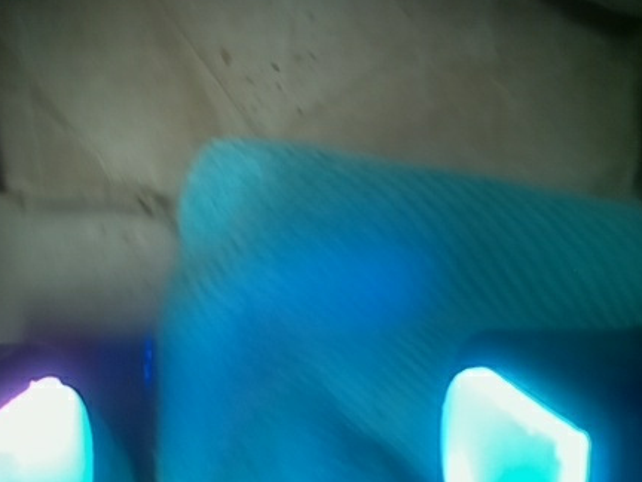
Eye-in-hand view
the blue cloth near x=390, y=304 z distance from camera: 0.085 m.
dist the spot at pixel x=620, y=290 to the blue cloth near x=390, y=304: 0.037 m.
est. distance the spot at pixel x=396, y=198 to the spot at pixel x=410, y=177: 0.004 m.
3D distance between the spot at pixel x=549, y=241 and the spot at pixel x=424, y=287: 0.021 m.
